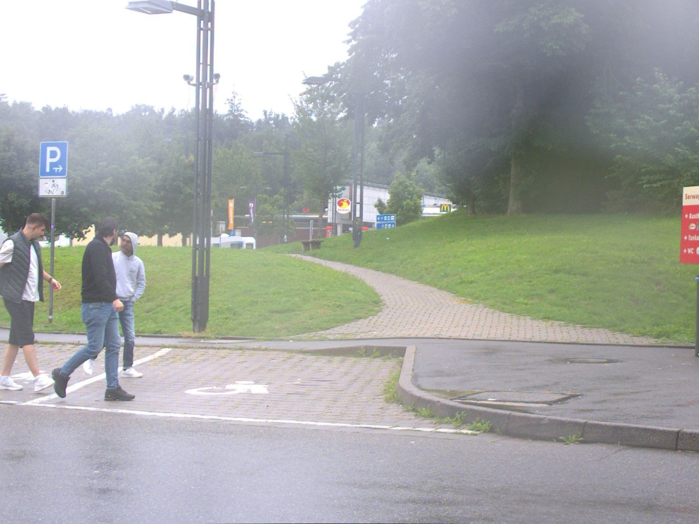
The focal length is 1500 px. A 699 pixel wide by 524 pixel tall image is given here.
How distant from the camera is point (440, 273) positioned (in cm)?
3440

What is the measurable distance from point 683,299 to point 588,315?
501 centimetres

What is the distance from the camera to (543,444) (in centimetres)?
1160

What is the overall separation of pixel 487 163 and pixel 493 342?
3048cm

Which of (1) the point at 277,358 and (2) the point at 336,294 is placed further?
(2) the point at 336,294

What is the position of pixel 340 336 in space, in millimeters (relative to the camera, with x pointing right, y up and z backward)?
(-130, -1084, -22060)

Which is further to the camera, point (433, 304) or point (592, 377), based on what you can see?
point (433, 304)

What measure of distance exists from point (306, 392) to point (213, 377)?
1605 millimetres

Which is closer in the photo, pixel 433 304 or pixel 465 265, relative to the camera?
pixel 433 304

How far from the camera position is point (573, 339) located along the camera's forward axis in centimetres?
1997

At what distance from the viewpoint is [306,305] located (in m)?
25.1

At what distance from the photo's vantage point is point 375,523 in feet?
26.9

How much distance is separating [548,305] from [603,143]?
24578 millimetres

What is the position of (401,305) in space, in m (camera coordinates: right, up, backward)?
(0.90, -0.75, -25.74)

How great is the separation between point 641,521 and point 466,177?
45863mm

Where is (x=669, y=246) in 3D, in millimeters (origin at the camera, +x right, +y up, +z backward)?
(6837, 326, -32096)

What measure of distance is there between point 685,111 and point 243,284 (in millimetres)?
17399

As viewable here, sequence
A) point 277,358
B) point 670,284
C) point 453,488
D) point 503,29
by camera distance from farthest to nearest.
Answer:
point 503,29, point 670,284, point 277,358, point 453,488

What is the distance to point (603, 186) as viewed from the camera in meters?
49.1

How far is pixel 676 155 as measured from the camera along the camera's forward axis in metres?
40.8

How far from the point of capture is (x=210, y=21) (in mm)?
22989

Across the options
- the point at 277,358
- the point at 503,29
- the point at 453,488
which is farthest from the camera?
the point at 503,29

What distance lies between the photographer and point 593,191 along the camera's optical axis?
49.9 meters
